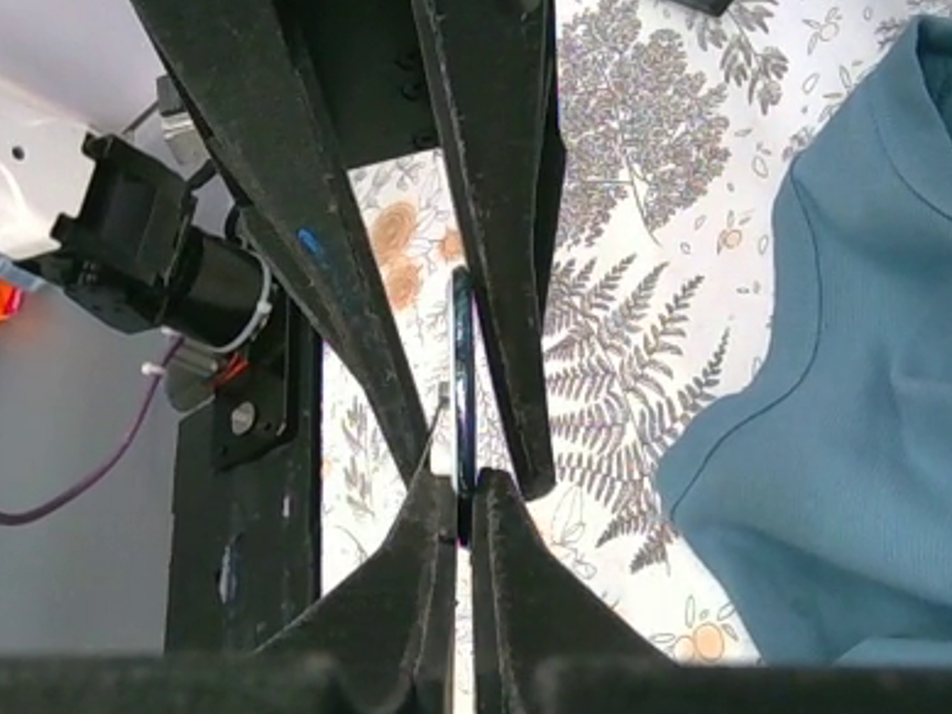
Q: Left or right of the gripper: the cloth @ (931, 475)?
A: right
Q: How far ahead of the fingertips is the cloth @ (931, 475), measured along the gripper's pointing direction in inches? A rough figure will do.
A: 3
